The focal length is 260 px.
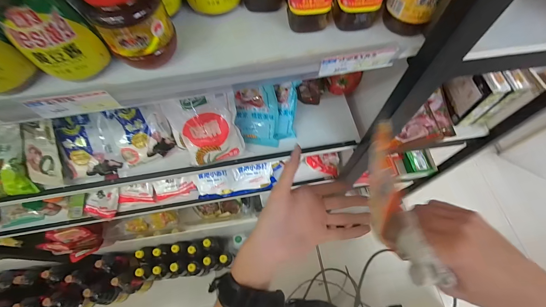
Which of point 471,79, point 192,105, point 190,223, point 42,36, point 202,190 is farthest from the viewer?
point 190,223

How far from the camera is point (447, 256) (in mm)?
247

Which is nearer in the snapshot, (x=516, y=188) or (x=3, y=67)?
(x=3, y=67)

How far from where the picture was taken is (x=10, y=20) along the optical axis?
251mm

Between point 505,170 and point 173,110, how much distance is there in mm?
2091

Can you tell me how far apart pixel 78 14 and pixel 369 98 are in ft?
1.987

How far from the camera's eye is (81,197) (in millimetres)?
782

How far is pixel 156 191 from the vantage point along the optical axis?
79.6cm

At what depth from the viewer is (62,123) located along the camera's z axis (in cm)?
52.5

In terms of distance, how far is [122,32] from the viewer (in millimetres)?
295

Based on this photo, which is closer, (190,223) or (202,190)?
(202,190)

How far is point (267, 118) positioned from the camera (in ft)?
1.965

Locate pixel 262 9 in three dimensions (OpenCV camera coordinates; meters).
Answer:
(-0.017, -0.228, 0.402)

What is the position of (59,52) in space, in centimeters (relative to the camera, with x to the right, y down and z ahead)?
(-23.9, -11.3, 28.6)

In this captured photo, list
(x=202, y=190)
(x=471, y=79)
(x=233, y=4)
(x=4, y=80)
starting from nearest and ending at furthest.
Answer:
(x=4, y=80), (x=233, y=4), (x=471, y=79), (x=202, y=190)

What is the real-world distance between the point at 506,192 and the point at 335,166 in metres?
1.500

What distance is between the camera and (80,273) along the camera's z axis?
49.09 inches

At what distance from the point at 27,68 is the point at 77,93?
6.8cm

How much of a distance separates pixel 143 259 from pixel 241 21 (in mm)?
1333

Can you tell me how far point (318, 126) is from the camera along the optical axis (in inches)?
25.62

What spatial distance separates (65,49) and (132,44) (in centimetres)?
6.9

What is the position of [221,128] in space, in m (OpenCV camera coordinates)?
(-0.108, -0.054, 0.542)

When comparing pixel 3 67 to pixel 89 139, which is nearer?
pixel 3 67
